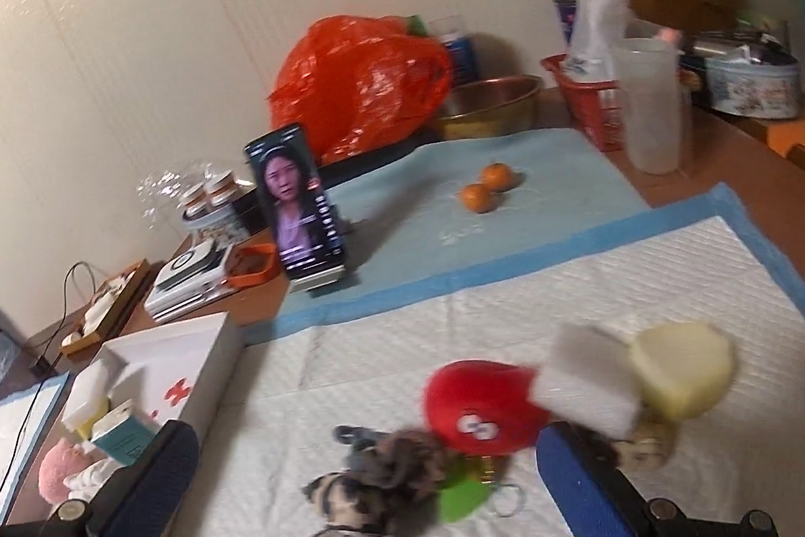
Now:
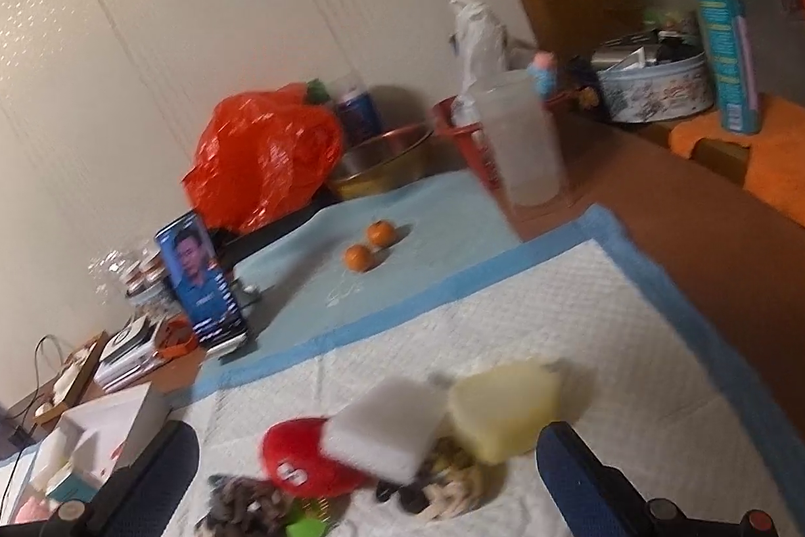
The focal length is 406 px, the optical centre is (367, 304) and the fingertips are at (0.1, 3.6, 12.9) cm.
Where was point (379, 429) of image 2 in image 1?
[599, 378]
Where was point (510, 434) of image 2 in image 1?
[699, 392]
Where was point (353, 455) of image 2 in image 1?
[569, 405]
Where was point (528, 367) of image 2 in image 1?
[696, 328]
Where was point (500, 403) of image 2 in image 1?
[685, 361]
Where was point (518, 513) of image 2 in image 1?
[691, 475]
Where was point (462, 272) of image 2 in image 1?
[600, 227]
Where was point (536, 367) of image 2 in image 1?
[704, 329]
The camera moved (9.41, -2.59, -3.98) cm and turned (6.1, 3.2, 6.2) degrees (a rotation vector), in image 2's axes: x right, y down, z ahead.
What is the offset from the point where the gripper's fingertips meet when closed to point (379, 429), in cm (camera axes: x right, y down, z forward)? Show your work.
In image 1: (599, 378)
Lens distortion: too large to triangulate
Estimated depth ≈ 20.5 cm
Right of the camera ≈ 0.6 cm
Down from the camera ≈ 6.5 cm
From the fingertips = (right, down, depth) − fingertips = (0.6, 6.5, 20.5) − (0.1, 3.6, 12.9) = (0.5, 2.9, 7.6) cm
Would the fingertips close on that exact spot? no
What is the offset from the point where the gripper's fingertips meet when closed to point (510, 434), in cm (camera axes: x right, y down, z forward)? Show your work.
In image 1: (699, 392)
Lens distortion: too large to triangulate
Estimated depth ≈ 20.0 cm
Right of the camera ≈ 7.7 cm
Down from the camera ≈ 6.9 cm
From the fingertips = (right, down, depth) − fingertips = (7.7, 6.9, 20.0) − (0.1, 3.6, 12.9) = (7.6, 3.3, 7.1) cm
Would the fingertips close on that exact spot? no
